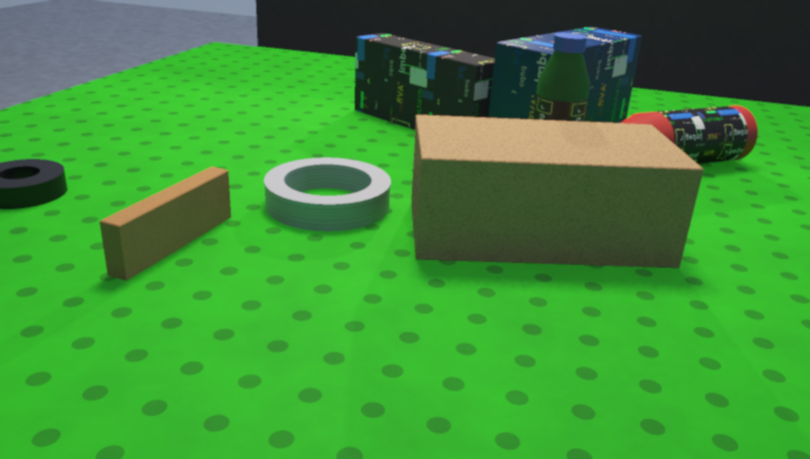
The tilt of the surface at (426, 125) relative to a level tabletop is 0°.
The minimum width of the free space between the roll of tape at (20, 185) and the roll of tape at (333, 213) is 17 cm.
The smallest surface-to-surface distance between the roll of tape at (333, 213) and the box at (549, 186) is 2 cm.
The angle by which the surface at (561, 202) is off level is 90°.
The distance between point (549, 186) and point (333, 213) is 17 cm.
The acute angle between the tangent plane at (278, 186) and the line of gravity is 89°.
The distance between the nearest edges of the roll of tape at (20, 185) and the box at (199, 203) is 13 cm.
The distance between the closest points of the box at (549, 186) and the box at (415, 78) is 16 cm.
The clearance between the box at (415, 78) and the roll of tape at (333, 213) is 17 cm.
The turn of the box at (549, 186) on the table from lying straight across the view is 1°.
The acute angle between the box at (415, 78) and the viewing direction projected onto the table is 47°.
